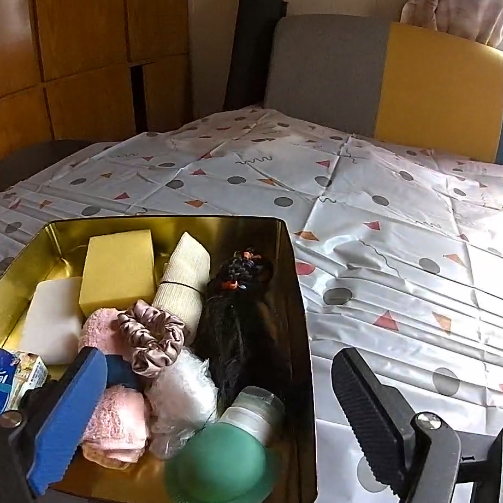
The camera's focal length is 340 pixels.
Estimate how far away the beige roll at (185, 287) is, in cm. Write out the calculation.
Actual span ≈ 3.7 cm
Edges: (160, 281), (201, 292)
Apparent span = √((201 - 160)² + (292 - 281)²) = 42 px
Depth = focal length × actual span / apparent span = 340 × 3.7 / 42 = 30.0 cm
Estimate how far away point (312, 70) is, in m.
0.88
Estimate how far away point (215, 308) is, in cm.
25.4
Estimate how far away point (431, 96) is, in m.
0.71
